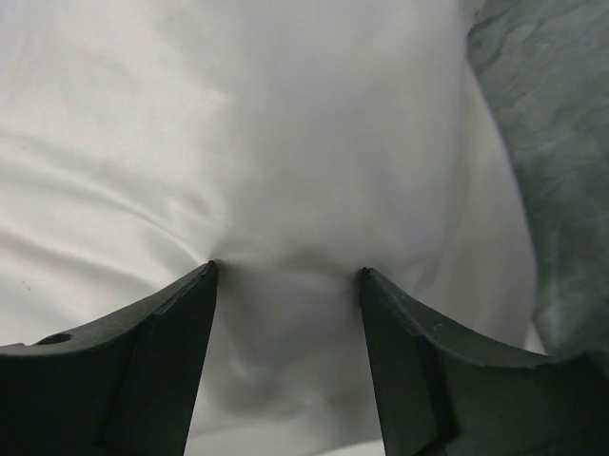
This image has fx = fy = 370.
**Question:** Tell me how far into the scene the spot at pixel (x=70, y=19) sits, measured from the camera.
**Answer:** 141 mm

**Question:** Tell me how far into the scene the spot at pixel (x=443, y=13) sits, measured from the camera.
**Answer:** 147 mm

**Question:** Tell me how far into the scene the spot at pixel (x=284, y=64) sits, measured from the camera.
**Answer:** 143 mm

